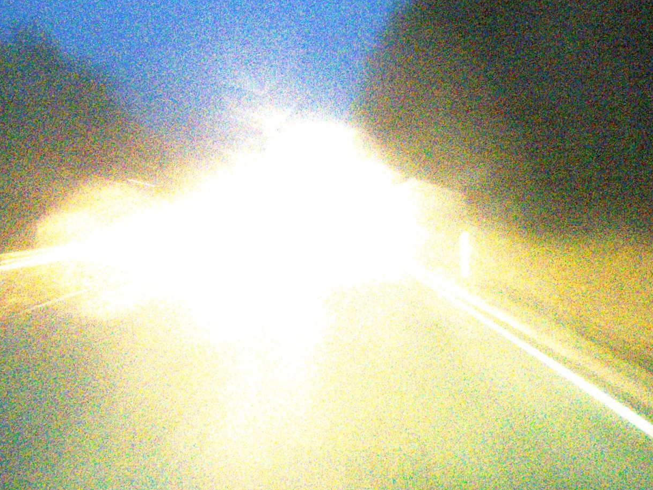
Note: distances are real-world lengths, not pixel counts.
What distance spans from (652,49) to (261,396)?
516 inches

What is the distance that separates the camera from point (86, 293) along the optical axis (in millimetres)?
16416

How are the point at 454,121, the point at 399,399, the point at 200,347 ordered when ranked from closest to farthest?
the point at 399,399 → the point at 200,347 → the point at 454,121

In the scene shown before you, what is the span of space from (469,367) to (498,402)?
1.63m

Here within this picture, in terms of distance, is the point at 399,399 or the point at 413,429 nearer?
the point at 413,429

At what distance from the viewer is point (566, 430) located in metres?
6.37

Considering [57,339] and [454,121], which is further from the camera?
[454,121]

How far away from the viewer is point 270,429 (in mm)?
6481

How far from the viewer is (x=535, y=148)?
31.4 metres

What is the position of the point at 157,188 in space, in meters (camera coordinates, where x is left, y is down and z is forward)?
(6.07, -1.92, 31.44)

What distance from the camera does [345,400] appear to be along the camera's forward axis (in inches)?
285

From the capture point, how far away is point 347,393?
7.45m

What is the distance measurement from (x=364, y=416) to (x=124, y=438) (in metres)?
1.82

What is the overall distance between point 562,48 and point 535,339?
13945 millimetres

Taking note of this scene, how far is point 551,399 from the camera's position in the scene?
7282 millimetres

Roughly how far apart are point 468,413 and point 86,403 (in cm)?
307

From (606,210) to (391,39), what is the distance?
22.1m

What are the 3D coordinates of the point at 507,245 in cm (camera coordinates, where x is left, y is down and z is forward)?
(-481, 1, 2287)

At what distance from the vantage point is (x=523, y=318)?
12122 millimetres

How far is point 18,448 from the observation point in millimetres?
5842

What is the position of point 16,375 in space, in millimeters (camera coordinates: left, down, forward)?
(2880, 1151, 8285)

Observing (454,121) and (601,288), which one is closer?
(601,288)

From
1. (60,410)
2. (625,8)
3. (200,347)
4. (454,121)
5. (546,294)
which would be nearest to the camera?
(60,410)
